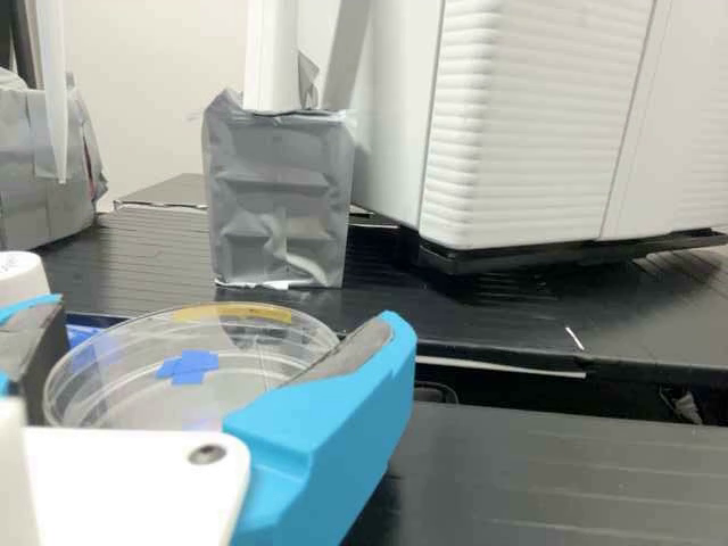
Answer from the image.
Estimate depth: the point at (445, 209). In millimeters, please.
305mm
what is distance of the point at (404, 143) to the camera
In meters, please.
0.338m
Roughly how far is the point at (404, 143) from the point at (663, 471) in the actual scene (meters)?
0.240m
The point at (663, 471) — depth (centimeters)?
17.5cm
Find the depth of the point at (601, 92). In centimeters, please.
31.0cm
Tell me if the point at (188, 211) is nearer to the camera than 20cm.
No
